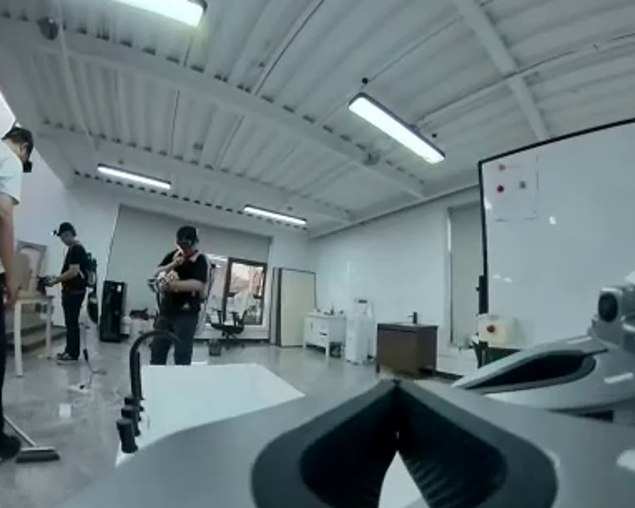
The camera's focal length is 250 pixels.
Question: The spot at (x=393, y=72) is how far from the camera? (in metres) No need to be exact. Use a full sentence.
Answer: From the viewpoint of this photo, the spot at (x=393, y=72) is 1.5 m away.

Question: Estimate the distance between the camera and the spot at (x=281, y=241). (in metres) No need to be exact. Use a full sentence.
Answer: The camera sees the spot at (x=281, y=241) at a depth of 4.6 m.

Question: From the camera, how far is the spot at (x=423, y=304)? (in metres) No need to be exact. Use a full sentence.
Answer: In this image, the depth of the spot at (x=423, y=304) is roughly 3.0 m.

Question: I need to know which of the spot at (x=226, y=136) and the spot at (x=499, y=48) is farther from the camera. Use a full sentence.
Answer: Ranking the spot at (x=226, y=136) and the spot at (x=499, y=48) by depth, the farther comes out as the spot at (x=226, y=136).

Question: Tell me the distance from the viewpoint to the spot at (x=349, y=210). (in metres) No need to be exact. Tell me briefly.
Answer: The depth of the spot at (x=349, y=210) is 4.2 m.

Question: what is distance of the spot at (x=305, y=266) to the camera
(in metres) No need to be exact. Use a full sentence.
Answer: Looking through the camera, the spot at (x=305, y=266) is about 4.6 m away.

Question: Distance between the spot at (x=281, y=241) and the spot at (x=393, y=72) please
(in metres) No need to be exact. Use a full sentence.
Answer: The actual distance between the spot at (x=281, y=241) and the spot at (x=393, y=72) is close to 3.4 m.

